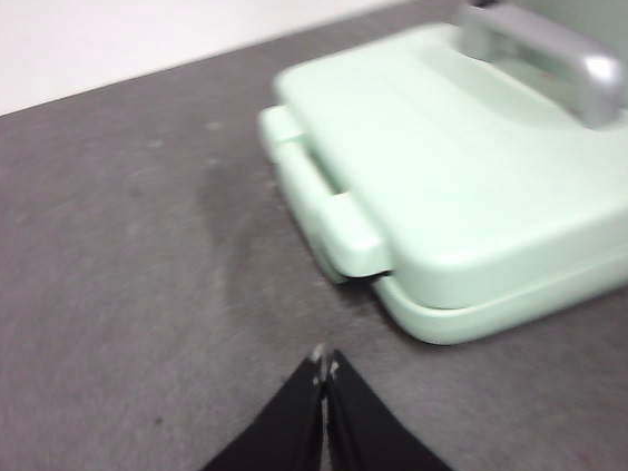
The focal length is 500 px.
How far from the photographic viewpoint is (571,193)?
244 mm

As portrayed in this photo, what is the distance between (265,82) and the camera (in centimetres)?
60.4

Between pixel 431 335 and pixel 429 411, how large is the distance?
0.043 m

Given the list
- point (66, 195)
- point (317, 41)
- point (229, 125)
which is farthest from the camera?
point (317, 41)

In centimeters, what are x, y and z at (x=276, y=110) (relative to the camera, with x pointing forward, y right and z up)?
(37.5, -2.7, 9.2)

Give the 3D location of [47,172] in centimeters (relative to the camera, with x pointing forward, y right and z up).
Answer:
(52.5, -27.1, 6.4)

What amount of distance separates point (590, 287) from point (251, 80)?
1.522 ft

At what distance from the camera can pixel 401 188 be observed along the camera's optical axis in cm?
26.8

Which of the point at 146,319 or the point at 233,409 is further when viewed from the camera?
the point at 146,319

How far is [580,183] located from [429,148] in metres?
0.081

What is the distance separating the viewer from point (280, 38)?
70.2 centimetres

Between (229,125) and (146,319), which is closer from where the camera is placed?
(146,319)

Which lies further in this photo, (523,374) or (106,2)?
(106,2)

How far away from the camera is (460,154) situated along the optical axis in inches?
11.09

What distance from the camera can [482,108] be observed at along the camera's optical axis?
1.026 ft

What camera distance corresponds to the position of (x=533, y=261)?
235mm

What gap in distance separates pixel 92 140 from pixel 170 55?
187mm

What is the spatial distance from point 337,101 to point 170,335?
19.4 cm

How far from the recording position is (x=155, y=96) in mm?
622

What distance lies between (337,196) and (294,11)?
1.664 feet

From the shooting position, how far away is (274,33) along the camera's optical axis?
71.2 cm

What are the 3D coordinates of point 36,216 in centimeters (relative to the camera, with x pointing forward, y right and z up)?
(46.6, -25.1, 1.7)

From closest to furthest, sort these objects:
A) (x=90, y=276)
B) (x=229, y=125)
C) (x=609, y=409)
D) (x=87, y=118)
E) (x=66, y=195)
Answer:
(x=609, y=409) < (x=90, y=276) < (x=66, y=195) < (x=229, y=125) < (x=87, y=118)
